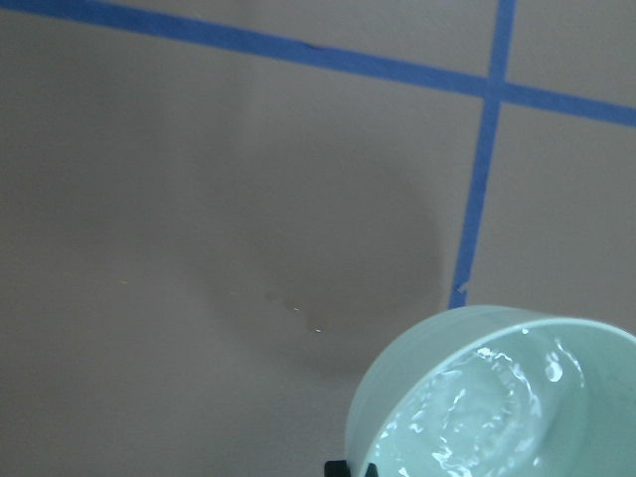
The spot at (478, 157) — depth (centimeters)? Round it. 24 centimeters
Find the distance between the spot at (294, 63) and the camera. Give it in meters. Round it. 0.21 meters
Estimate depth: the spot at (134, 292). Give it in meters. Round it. 0.22 meters
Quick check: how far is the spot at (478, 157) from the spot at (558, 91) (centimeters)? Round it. 6 centimeters
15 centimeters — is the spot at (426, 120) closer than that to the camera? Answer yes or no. No
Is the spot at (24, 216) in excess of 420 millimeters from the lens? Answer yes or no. No
